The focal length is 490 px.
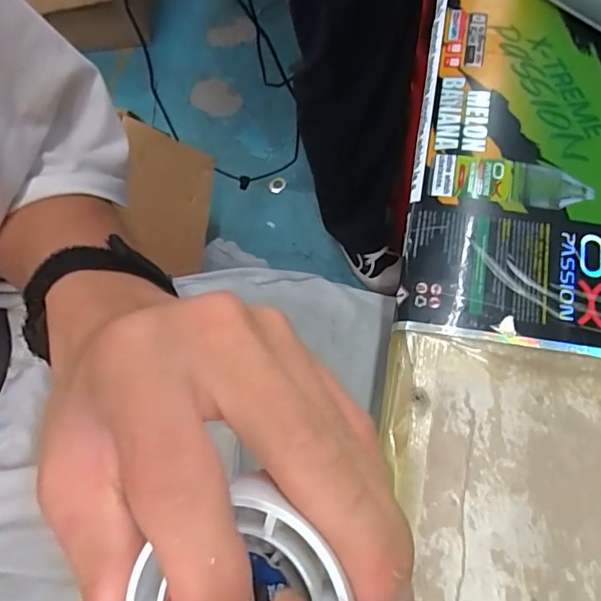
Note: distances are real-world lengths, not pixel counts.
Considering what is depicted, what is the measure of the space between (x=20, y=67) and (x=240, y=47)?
1.139m

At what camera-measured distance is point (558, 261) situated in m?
0.231

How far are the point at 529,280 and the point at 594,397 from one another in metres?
0.062

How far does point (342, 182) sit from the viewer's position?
87.9 centimetres

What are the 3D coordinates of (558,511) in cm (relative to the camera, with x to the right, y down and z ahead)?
(11.2, 9.2, 20.2)

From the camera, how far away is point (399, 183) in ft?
2.699

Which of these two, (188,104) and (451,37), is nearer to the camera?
(451,37)

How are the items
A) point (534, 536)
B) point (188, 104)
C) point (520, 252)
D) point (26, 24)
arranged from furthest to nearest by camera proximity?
point (188, 104), point (26, 24), point (520, 252), point (534, 536)

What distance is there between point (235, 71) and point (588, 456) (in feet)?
4.186

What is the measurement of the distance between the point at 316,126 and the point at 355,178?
0.406ft

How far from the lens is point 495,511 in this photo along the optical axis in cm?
20.7

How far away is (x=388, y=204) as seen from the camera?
882 millimetres

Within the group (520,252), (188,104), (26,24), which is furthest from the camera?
(188,104)

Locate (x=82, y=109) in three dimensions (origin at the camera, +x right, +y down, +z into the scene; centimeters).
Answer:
(-12.9, -11.7, 32.0)

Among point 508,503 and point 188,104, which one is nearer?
point 508,503

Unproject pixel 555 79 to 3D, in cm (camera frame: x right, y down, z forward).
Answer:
(14.8, -12.8, 26.1)

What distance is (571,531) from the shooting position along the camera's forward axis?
0.199m

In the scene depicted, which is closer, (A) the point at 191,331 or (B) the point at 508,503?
(A) the point at 191,331

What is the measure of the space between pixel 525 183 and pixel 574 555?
0.578ft

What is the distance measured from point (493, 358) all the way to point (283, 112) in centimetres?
110.2

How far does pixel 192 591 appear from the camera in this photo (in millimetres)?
100

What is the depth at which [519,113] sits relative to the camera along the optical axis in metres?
0.258

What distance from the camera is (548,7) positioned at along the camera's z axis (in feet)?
0.902
